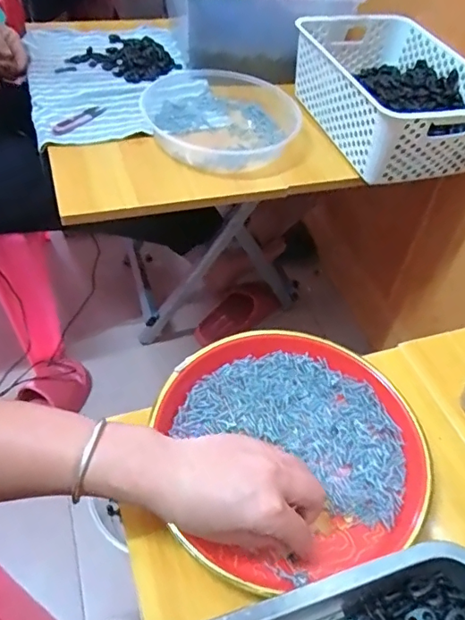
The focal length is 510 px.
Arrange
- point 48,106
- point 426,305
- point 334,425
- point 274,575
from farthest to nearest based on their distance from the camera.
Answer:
point 426,305 > point 48,106 > point 334,425 > point 274,575

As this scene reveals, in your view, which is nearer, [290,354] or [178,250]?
[290,354]

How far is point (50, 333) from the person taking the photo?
103.7 cm

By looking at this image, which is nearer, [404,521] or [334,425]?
[404,521]

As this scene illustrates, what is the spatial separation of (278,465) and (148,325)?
2.596 feet

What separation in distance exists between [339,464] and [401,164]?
48.9cm

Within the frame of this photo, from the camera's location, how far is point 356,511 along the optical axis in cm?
39.7

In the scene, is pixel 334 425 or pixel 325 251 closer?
pixel 334 425

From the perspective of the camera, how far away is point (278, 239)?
4.212 feet

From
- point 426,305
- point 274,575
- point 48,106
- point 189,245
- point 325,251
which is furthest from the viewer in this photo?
point 325,251

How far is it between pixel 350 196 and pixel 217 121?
450mm

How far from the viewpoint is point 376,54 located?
1005 mm

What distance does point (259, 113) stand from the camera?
861 millimetres

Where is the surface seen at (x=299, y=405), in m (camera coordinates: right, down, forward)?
(0.060, 0.086, 0.455)

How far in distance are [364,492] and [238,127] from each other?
0.615 meters

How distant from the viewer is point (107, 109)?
835mm

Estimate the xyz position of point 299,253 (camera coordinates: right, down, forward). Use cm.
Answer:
(17.2, -14.6, 131.0)

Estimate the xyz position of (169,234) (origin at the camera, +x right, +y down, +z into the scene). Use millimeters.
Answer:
(-129, -154, 1038)

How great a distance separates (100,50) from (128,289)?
55.5cm

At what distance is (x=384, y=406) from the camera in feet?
1.494

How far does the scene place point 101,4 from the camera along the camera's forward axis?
2273 millimetres

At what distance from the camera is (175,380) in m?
0.438

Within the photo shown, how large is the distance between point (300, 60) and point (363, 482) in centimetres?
76.6
